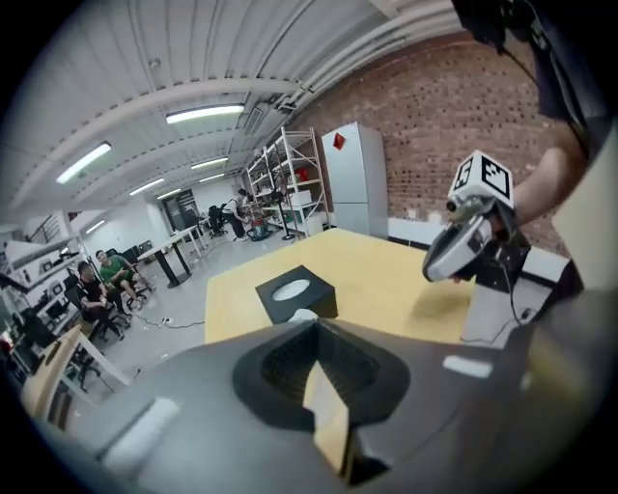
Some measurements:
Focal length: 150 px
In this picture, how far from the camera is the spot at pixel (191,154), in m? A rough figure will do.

about 3.2 m

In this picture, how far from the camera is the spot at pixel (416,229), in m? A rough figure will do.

about 1.6 m

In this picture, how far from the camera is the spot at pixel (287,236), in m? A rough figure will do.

about 3.1 m

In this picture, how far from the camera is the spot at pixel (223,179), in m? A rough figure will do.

about 5.1 m

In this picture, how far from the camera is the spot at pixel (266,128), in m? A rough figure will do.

about 2.9 m

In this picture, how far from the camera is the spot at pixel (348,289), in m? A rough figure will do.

about 0.3 m

